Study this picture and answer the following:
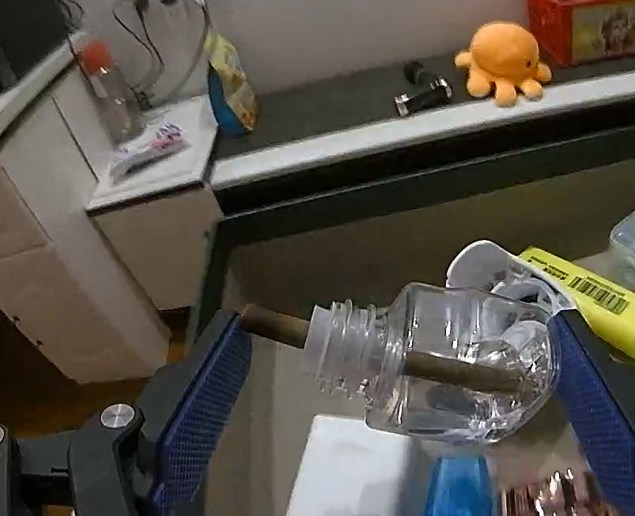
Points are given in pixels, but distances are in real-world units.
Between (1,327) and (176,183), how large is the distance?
3.609 feet

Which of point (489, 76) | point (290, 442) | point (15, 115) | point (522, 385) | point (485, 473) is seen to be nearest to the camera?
point (522, 385)

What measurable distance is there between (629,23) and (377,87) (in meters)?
0.62

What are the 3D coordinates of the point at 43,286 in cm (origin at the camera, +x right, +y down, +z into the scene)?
(-58.9, 7.9, 92.9)

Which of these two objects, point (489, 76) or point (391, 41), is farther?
point (391, 41)

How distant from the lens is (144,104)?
3.932 feet

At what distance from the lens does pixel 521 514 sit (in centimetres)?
11.9

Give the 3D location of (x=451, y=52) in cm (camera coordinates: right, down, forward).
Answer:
(33.3, -51.9, 112.0)

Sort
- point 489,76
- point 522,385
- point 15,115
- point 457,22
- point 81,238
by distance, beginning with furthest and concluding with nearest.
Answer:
point 457,22
point 81,238
point 489,76
point 15,115
point 522,385

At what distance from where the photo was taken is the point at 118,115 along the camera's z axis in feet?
3.59

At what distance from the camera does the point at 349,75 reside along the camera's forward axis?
1.15 m

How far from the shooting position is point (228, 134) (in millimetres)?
1072

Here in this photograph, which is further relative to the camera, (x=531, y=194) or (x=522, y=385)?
(x=531, y=194)

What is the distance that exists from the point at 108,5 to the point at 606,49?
3.990ft

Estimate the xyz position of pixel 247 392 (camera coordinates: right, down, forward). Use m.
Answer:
(-0.032, 0.061, 0.214)

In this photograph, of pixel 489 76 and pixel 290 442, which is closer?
pixel 290 442

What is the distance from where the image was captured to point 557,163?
204 millimetres

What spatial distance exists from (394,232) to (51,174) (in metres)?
0.89

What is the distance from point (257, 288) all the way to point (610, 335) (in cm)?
16.3

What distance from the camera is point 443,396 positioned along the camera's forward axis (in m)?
0.10

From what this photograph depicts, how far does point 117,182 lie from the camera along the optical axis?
3.311 ft

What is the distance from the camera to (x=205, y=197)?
960 millimetres

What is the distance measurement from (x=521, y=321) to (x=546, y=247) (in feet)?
0.42
